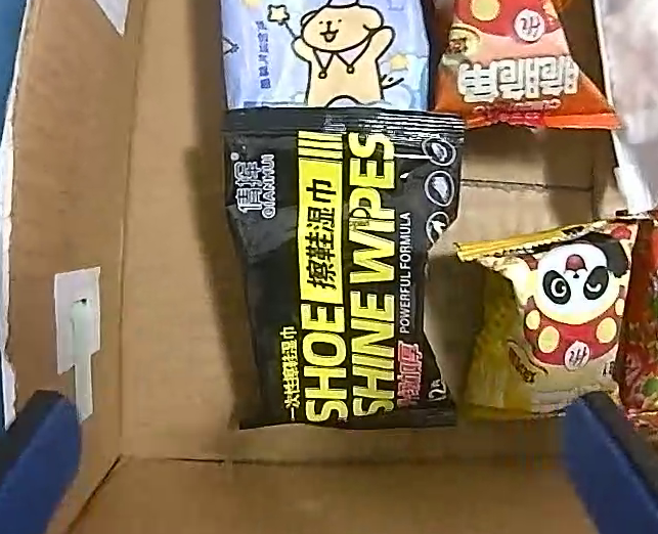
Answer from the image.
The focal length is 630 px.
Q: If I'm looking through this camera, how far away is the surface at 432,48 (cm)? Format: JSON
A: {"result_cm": 22.8}
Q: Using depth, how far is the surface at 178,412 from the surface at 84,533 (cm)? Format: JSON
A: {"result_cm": 7.8}
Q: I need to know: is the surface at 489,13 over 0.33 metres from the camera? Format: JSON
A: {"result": false}
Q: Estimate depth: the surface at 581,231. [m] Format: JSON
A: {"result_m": 0.232}
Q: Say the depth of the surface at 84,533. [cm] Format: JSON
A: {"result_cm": 18.4}
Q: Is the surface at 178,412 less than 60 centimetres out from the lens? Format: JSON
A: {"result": true}
